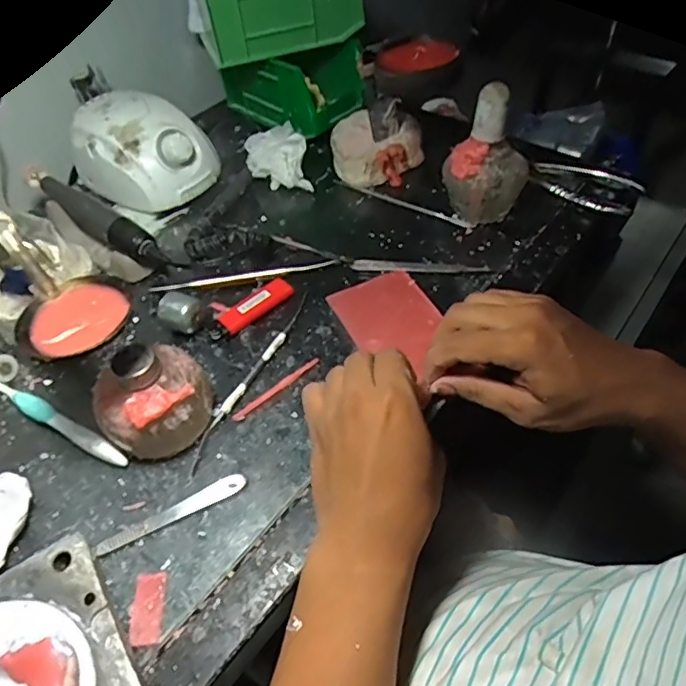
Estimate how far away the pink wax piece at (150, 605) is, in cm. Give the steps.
Edge pixels: (150, 573), (142, 647)
Real span ≈ 4.4 cm
Span in the image = sqrt((150 - 142)^2 + (647 - 573)^2) = 74 px
Focal length ≈ 570 px
Distance from the camera = focal length * real span / span in the image = 570 * 4.4 / 74 = 33.9 cm
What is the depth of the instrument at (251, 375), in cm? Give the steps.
Edge pixels: (307, 293), (192, 462)
Real span ≈ 15.9 cm
Span in the image = sqrt((307 - 192)^2 + (462 - 293)^2) = 204 px
Distance from the camera = focal length * real span / span in the image = 570 * 15.9 / 204 = 44.4 cm
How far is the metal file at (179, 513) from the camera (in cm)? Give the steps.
Edge pixels: (94, 554), (245, 477)
Real span ≈ 11.0 cm
Span in the image = sqrt((245 - 94)^2 + (554 - 477)^2) = 169 px
Distance from the camera = focal length * real span / span in the image = 570 * 11.0 / 169 = 37.1 cm
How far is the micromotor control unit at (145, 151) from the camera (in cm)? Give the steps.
Edge pixels: (72, 152), (217, 152)
Real span ≈ 15.2 cm
Span in the image = 217 - 72 = 145 px
Distance from the camera = focal length * real span / span in the image = 570 * 15.2 / 145 = 59.8 cm
